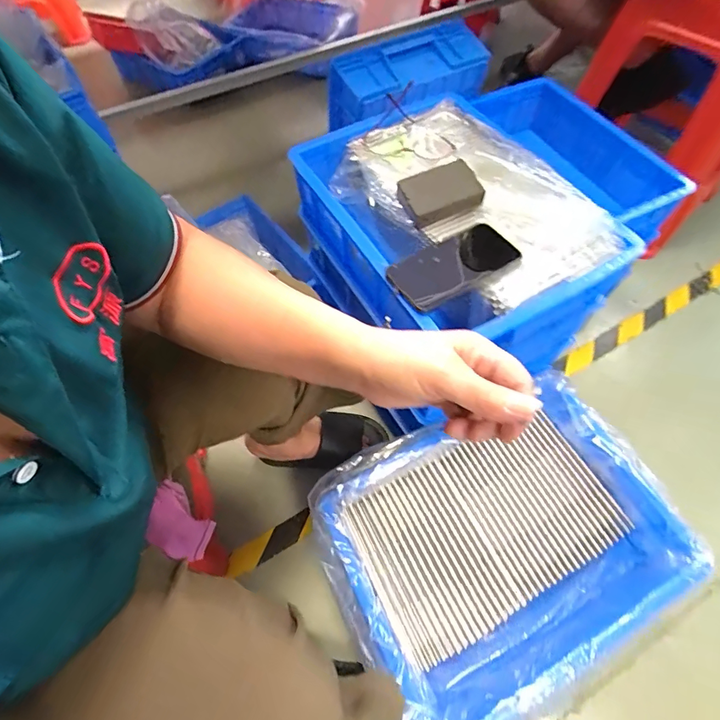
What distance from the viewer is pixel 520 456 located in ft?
2.05

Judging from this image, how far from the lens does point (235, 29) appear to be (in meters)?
1.34

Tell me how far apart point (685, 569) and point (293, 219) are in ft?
4.71

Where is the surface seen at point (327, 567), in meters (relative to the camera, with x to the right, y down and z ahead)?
(-0.043, 0.277, 0.557)

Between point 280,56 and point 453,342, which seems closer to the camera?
point 453,342

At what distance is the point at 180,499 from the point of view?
0.57 meters

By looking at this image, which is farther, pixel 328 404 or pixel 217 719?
pixel 328 404

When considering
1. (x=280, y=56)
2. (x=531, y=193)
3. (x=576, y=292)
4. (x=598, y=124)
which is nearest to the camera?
(x=576, y=292)

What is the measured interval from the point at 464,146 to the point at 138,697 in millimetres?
685

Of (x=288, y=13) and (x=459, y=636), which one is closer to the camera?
(x=459, y=636)

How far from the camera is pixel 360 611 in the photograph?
0.50 m

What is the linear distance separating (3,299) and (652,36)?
1.18 m

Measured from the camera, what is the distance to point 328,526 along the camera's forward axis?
532mm

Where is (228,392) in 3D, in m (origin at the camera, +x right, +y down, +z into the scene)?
(-0.125, 0.030, 0.395)

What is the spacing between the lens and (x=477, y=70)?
0.75 meters

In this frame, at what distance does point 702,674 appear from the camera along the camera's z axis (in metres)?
0.74

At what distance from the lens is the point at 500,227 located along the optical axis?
1.735 feet

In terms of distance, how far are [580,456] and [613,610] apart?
0.634ft

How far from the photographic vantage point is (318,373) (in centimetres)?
31.7

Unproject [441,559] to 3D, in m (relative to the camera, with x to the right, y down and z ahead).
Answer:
(0.111, 0.271, 0.569)

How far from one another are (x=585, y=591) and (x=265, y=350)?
0.57 metres

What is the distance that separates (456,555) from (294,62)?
1483 mm

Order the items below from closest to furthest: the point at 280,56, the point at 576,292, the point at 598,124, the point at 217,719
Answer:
the point at 217,719 < the point at 576,292 < the point at 598,124 < the point at 280,56
